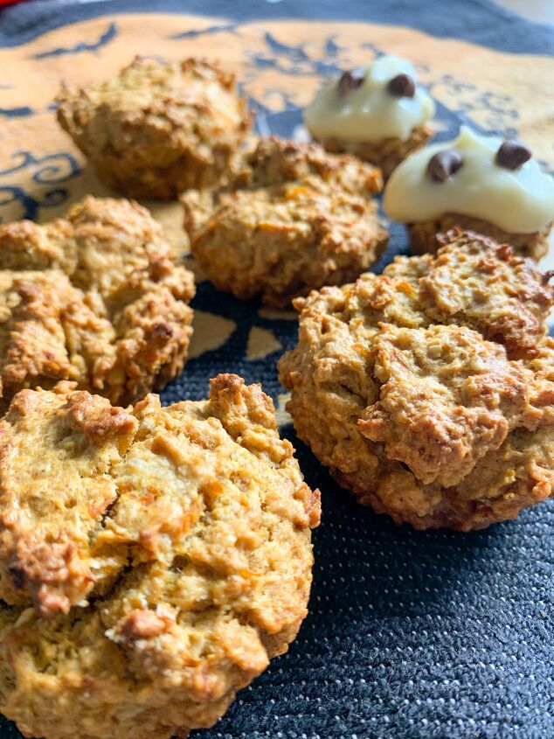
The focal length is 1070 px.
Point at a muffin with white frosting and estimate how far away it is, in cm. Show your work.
Location: (372, 114)
Edges: (304, 121), (433, 107)
Size in pixels = √((433 − 304)² + (121 − 107)²) = 130 px
Actual size ≈ 5.0 cm
Distance from the camera = focal length × actual size ÷ size in pixels = 1070 × 5.0 ÷ 130 = 41.2 cm
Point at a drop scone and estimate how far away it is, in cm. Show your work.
Location: (287, 222)
Edges: (190, 245), (376, 203)
Size in pixels = √((376 − 190)² + (245 − 203)²) = 191 px
Actual size ≈ 6.5 cm
Distance from the camera = focal length × actual size ÷ size in pixels = 1070 × 6.5 ÷ 191 = 36.4 cm
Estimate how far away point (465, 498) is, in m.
0.304
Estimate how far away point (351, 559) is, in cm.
31.2
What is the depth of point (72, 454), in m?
0.284
